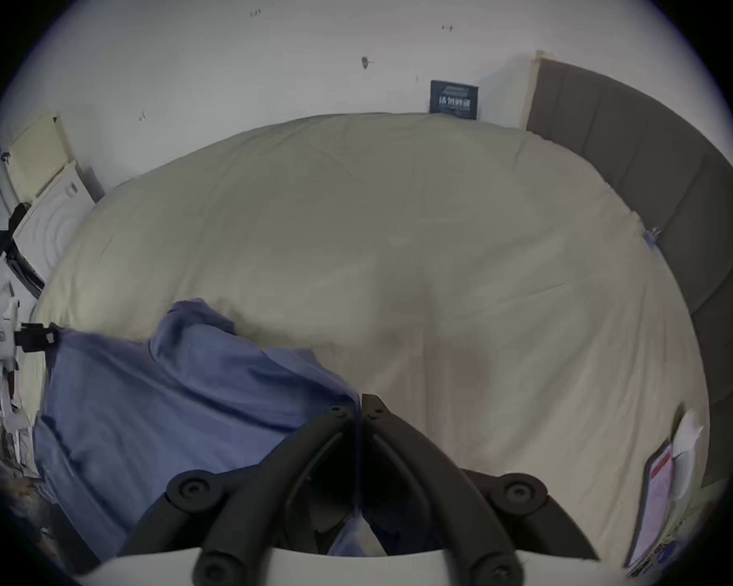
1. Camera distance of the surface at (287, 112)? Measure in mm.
631mm.
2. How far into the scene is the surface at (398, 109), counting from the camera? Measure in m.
0.643m or so.
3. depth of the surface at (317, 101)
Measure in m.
It's roughly 0.612m from the lens.
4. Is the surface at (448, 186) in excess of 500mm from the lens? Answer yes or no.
no
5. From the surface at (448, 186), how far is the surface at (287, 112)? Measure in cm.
approx 72.5cm
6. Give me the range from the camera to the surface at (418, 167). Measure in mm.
317mm from the camera.
